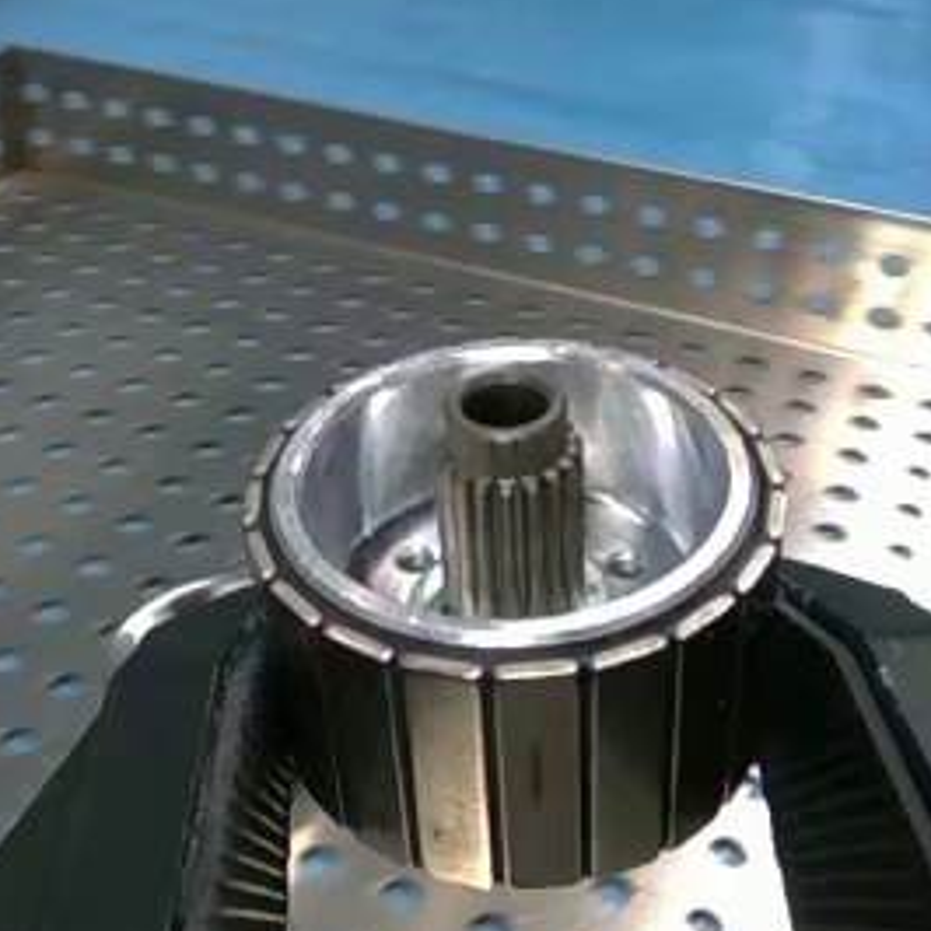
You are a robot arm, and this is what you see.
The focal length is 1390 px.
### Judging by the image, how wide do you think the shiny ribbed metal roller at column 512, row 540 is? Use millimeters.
30 mm

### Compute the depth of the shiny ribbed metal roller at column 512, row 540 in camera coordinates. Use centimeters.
9.0 cm

